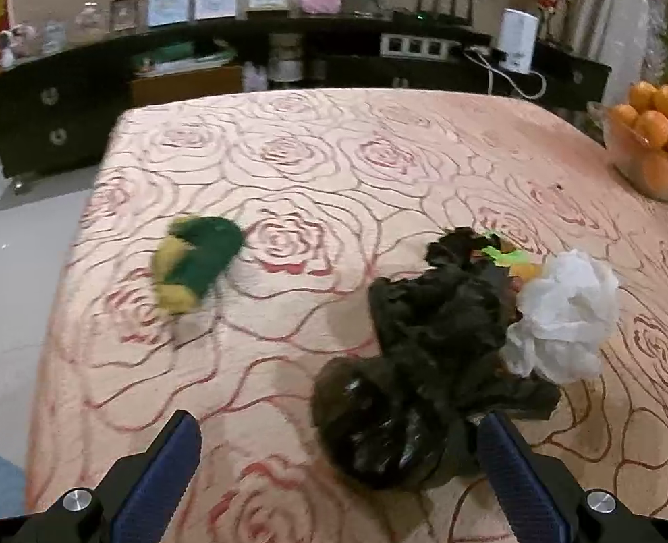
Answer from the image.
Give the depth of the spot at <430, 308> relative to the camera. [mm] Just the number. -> 161
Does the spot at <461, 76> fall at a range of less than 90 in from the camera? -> Yes
